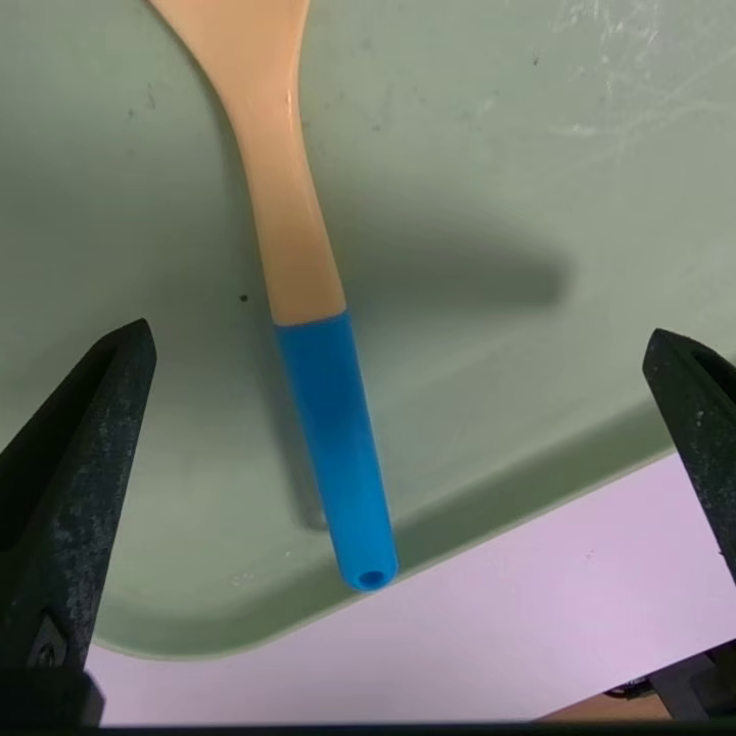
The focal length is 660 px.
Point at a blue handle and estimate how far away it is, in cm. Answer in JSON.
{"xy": [317, 343], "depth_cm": 12.1}
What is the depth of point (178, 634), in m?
0.185
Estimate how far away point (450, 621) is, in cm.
20.8
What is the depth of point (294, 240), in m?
0.113
